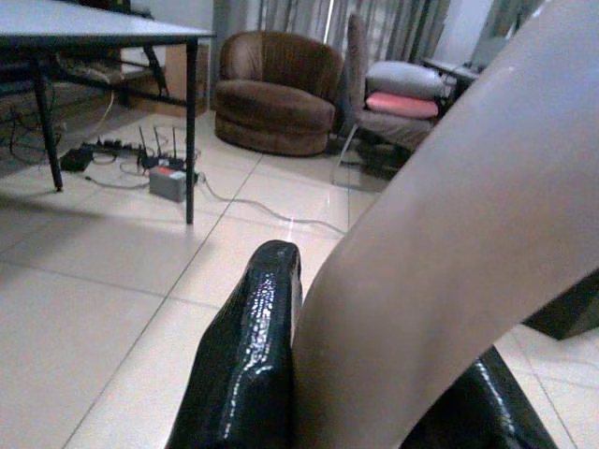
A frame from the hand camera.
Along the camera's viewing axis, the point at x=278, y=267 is 3.0 inches out.
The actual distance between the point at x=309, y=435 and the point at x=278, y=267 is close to 1.2 inches.
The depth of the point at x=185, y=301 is 39.9 inches.
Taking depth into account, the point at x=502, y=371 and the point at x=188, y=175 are 50.5 inches apart.
